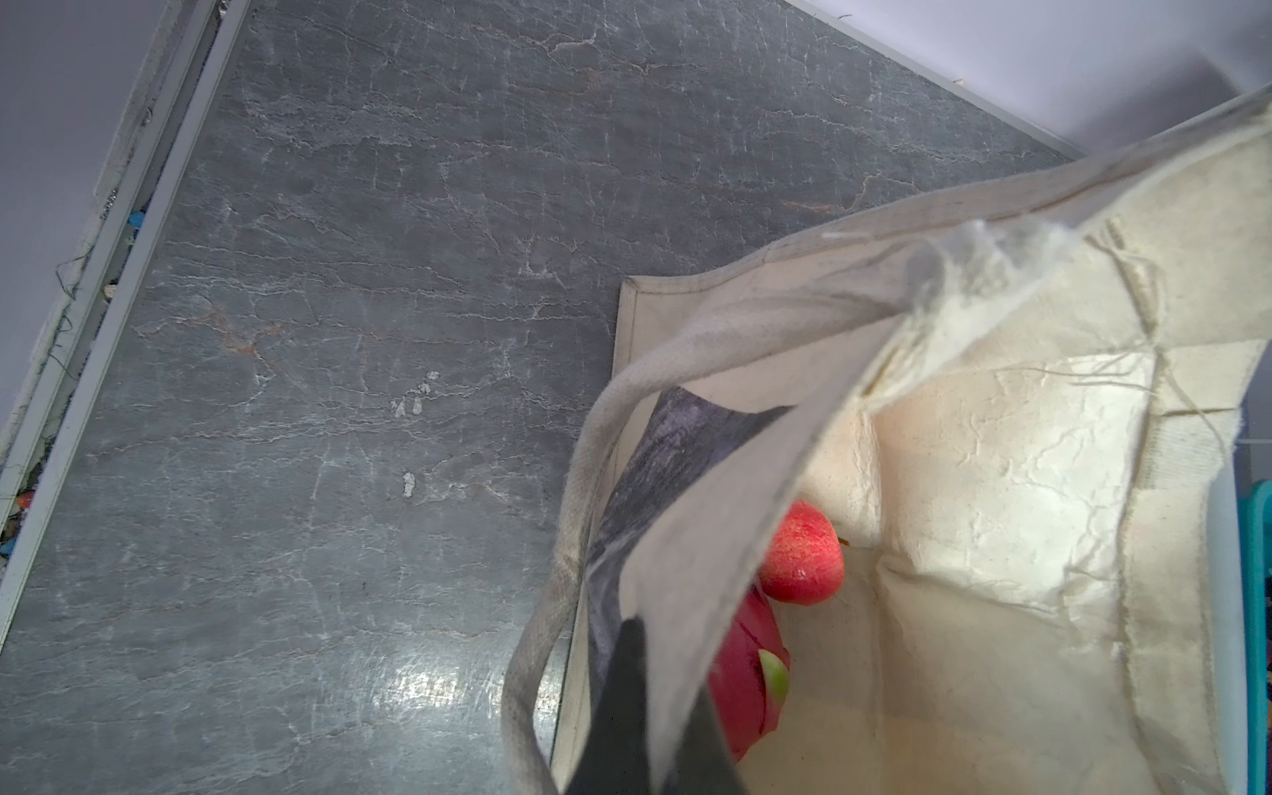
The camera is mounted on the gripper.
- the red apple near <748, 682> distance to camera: 23.7cm
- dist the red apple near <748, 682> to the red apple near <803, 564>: 7.0cm
